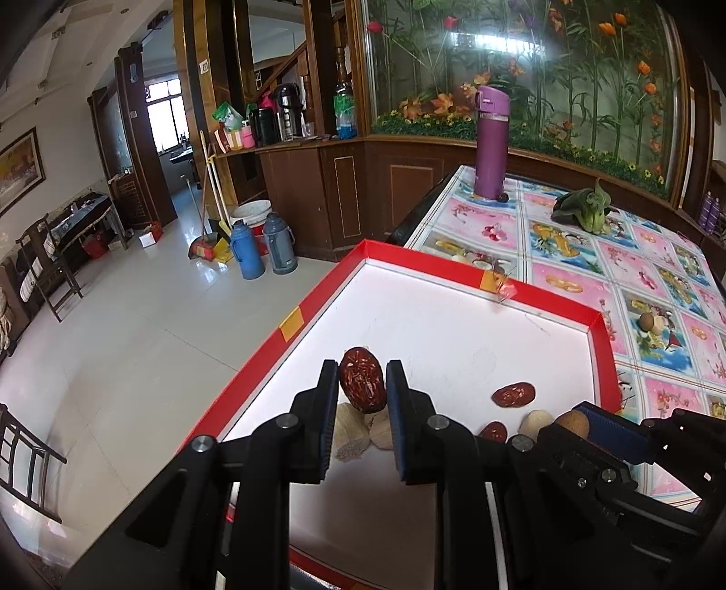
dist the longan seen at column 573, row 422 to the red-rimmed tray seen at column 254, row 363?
~7.8 in
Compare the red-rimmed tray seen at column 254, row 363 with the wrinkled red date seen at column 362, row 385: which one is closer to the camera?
Looks like the wrinkled red date.
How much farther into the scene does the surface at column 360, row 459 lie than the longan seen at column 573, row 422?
Roughly 1.8 in farther from the camera.
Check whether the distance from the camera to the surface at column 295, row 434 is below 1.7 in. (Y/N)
N
